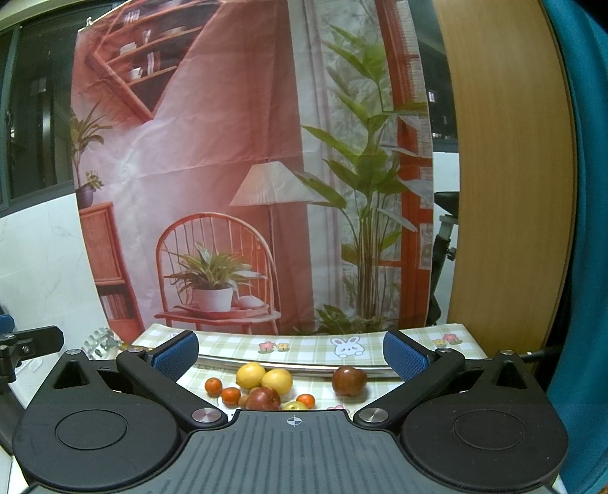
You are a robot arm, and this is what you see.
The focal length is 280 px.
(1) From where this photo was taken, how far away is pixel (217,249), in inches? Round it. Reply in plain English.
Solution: From the viewpoint of this photo, pixel (217,249) is 34 inches away.
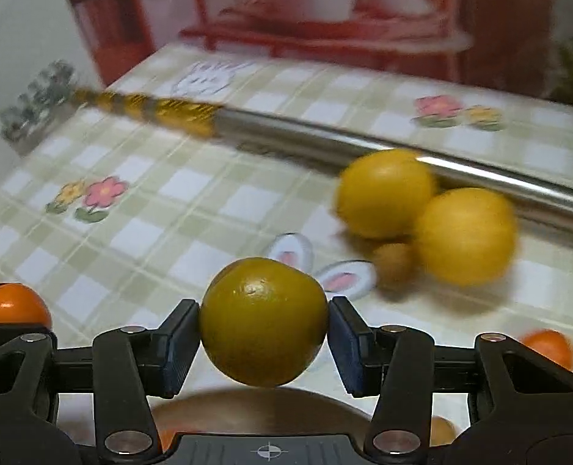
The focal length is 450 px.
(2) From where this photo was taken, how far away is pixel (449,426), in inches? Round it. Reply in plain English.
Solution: From the viewpoint of this photo, pixel (449,426) is 7 inches away.
